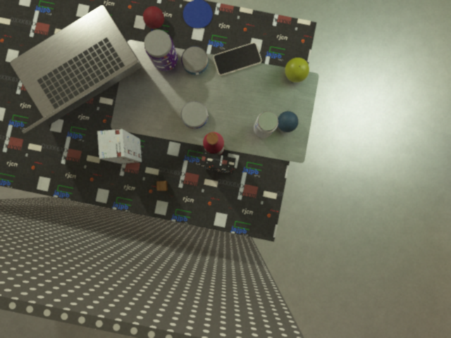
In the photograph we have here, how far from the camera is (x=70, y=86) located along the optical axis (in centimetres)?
119.9

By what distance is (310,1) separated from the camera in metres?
2.119

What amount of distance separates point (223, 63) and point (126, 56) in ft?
1.020

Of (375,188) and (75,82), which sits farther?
(375,188)

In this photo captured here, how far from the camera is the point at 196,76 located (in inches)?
47.74

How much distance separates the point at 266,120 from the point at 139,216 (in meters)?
1.140

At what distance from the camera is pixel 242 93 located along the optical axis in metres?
1.210

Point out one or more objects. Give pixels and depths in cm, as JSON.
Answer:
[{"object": "can", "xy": [194, 60], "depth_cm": 118.0}, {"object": "coaster", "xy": [197, 14], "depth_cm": 121.9}]

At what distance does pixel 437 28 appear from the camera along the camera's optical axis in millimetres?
2110

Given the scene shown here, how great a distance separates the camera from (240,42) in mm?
1219

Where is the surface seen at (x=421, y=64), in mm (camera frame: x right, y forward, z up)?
(1097, 2100, 587)

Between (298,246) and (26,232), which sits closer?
(26,232)

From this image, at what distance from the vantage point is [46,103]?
1.197 meters

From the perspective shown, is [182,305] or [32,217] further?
[32,217]

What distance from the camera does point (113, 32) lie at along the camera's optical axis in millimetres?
1208

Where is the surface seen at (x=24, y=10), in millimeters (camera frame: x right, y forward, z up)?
(-658, 1225, 520)

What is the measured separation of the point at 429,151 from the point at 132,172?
167.9 cm

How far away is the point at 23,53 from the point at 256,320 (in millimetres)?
1083
